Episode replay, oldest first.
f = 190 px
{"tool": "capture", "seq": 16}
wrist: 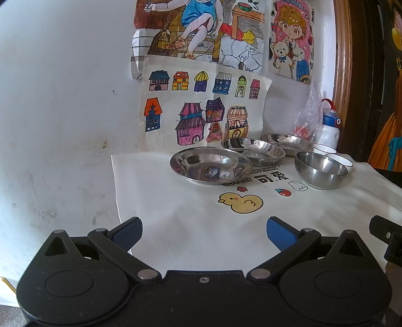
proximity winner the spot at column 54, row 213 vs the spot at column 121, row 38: spot at column 121, row 38
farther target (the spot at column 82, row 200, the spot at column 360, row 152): spot at column 360, row 152
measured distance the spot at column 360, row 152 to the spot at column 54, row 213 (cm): 125.0
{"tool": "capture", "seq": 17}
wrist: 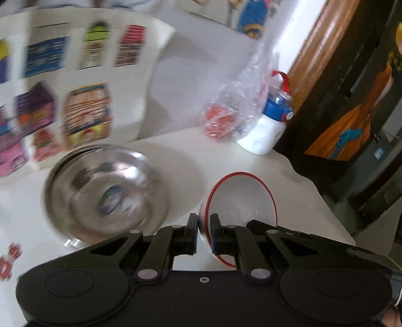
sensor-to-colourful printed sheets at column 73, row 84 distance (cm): 19.1
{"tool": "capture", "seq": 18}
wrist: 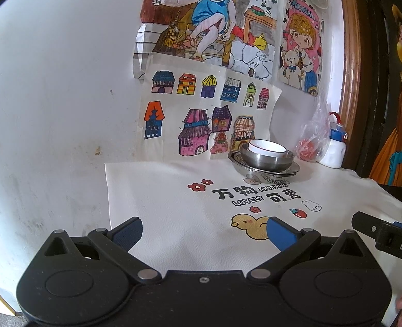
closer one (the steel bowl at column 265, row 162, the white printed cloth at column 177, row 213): white printed cloth
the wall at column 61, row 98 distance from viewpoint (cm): 28.1
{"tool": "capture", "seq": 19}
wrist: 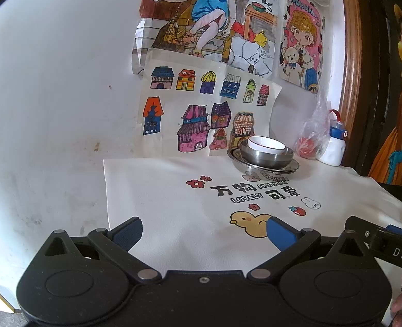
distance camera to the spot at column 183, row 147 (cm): 44.4
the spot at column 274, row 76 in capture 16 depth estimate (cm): 54.0
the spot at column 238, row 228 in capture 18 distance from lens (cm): 23.5
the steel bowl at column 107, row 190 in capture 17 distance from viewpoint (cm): 23.9
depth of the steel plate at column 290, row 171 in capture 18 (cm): 39.2
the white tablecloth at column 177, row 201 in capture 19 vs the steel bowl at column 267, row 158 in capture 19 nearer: white tablecloth
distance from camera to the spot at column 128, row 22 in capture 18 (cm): 28.3
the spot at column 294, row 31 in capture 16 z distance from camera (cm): 50.3
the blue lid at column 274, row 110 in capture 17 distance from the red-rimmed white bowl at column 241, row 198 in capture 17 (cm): 27.5
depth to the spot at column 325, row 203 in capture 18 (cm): 32.5
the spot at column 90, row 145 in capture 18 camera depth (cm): 34.2
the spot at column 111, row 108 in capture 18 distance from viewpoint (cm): 34.0
